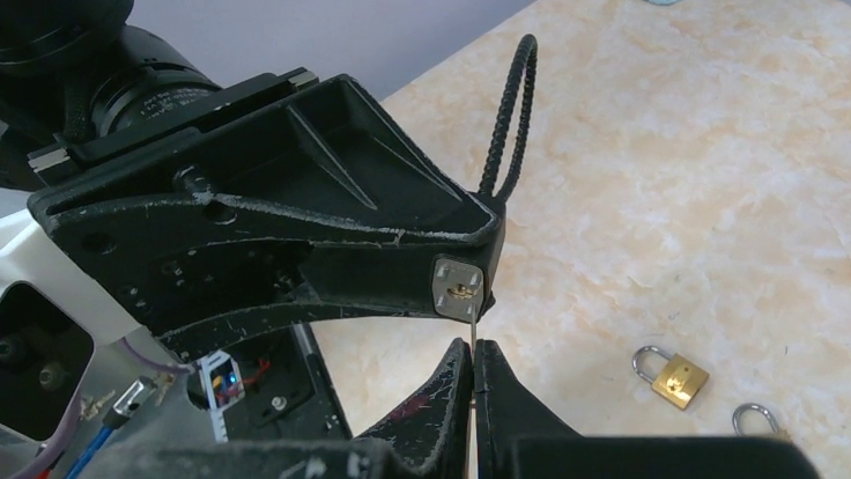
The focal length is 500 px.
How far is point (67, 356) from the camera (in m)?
0.170
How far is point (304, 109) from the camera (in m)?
0.168
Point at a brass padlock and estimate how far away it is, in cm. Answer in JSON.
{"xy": [682, 376], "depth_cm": 40.6}
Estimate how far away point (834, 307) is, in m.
0.409
